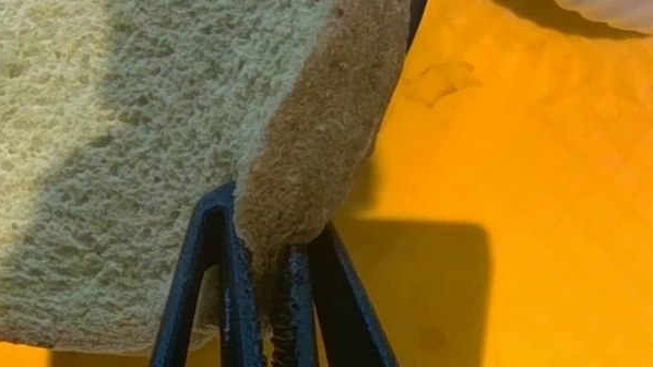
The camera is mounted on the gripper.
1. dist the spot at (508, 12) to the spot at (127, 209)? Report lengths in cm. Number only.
12
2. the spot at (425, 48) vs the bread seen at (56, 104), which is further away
spot at (425, 48)
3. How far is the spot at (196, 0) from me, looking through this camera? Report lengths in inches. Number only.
5
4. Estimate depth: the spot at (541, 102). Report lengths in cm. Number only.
20
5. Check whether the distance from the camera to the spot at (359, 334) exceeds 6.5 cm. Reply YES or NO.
YES
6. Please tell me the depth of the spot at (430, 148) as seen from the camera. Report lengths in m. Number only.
0.20
